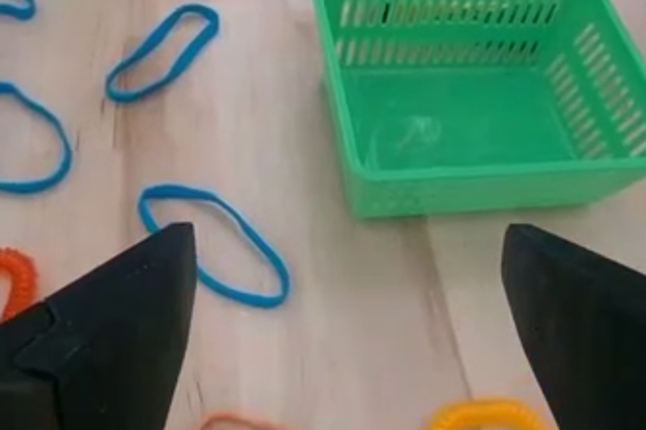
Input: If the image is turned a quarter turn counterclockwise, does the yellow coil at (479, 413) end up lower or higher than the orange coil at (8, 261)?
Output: higher
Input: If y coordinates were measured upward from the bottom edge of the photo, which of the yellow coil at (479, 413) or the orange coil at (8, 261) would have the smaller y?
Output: the yellow coil
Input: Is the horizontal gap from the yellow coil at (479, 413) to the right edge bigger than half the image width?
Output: no
